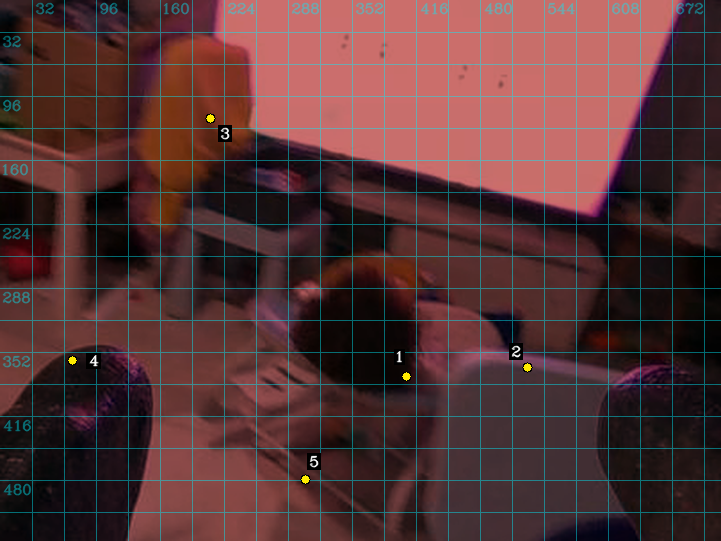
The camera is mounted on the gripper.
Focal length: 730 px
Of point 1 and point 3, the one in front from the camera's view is point 1.
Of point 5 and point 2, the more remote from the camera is point 5.
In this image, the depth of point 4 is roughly 0.091 meters.
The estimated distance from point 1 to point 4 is 0.833 meters.
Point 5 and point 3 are 0.756 meters apart.
